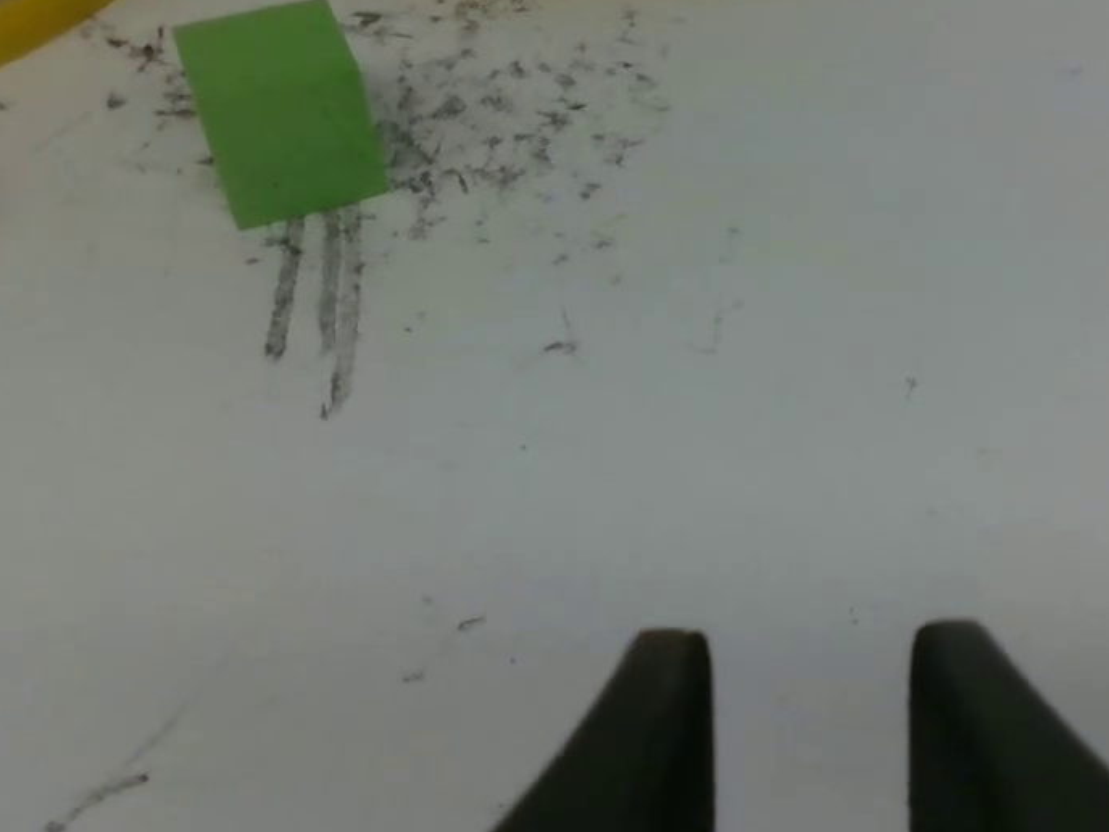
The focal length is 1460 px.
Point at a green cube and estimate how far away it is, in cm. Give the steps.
Location: (271, 66)
Opposite edges: (253, 12), (315, 212)
Apparent span = √((315 - 253)² + (212 - 12)²) = 209 px
Actual span ≈ 4.7 cm
Depth = focal length · actual span / apparent span = 1460 · 4.7 / 209 = 32.8 cm
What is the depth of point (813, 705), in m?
0.245
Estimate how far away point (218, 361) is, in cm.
30.3
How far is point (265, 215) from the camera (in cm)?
33.3
